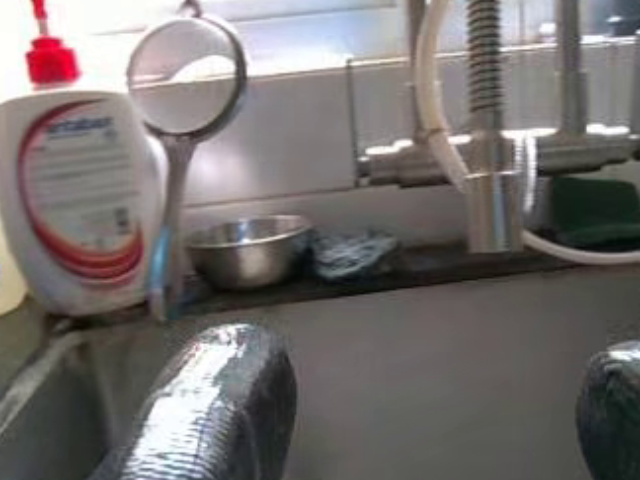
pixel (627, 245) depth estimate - 49 centimeters
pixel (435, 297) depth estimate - 49 centimeters
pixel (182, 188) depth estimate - 50 centimeters
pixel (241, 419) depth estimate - 7 centimeters
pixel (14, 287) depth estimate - 50 centimeters
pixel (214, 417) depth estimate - 7 centimeters
